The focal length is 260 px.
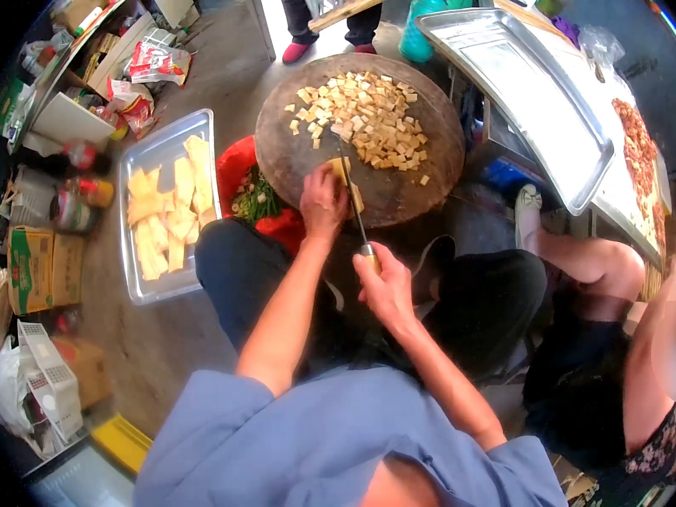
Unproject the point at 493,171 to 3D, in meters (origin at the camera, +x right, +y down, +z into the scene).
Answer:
(0.524, -0.286, 0.739)

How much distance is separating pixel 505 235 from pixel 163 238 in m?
1.06

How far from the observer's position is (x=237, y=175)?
0.65m

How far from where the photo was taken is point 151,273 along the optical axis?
50.7 cm

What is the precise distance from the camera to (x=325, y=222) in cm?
43.6

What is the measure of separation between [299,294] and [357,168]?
0.29m

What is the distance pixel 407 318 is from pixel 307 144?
387 millimetres

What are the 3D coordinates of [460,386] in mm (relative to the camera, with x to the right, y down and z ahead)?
(169, 186, 299)

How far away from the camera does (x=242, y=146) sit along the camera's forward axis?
0.58m

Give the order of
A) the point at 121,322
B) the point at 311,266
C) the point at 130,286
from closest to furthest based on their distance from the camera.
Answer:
the point at 311,266, the point at 130,286, the point at 121,322

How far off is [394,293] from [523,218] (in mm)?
600

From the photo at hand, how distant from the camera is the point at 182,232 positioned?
0.50m

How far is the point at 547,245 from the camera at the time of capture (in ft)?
1.88

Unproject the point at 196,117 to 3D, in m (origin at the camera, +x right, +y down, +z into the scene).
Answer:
(-0.379, -0.360, 0.545)

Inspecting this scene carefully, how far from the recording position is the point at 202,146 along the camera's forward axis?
53.3cm

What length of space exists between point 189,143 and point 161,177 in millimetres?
111

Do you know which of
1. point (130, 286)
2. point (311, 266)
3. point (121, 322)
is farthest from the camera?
point (121, 322)

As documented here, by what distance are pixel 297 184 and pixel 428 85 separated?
411 millimetres

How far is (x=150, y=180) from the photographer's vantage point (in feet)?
1.68

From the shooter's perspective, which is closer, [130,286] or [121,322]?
[130,286]

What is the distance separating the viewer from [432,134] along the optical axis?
51.3cm

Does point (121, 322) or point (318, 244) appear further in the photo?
point (121, 322)
